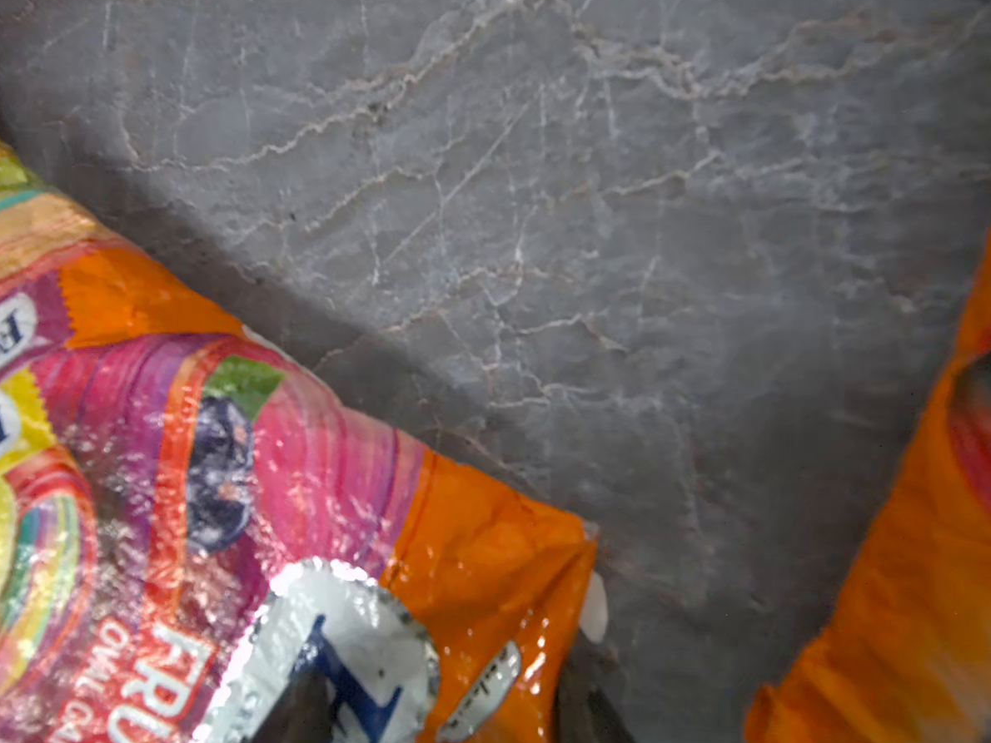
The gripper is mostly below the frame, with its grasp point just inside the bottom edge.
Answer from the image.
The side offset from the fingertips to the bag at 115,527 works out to 48 millimeters left.
